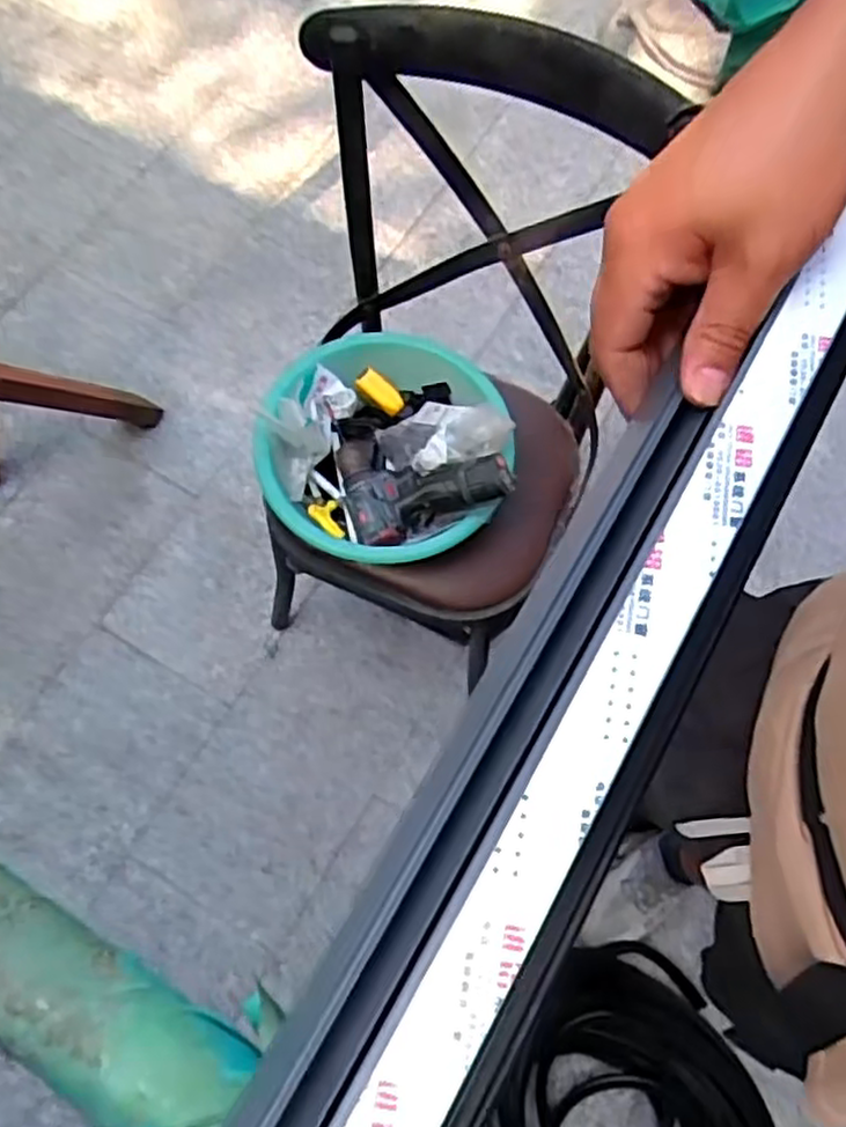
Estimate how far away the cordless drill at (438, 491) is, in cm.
102.4
